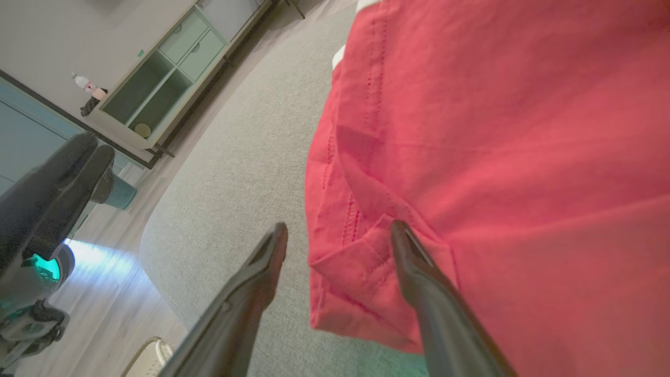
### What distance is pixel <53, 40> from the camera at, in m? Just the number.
1.335

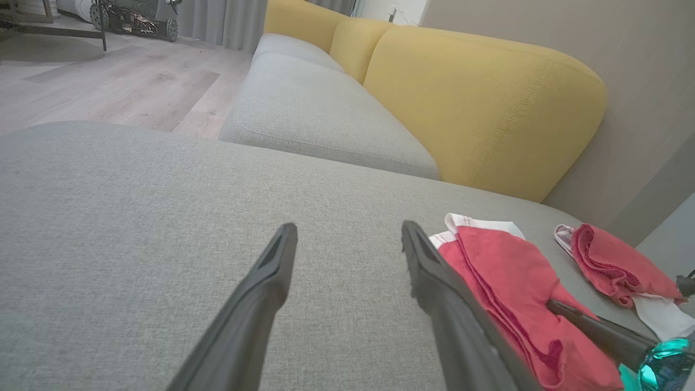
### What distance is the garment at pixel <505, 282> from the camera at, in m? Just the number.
0.215

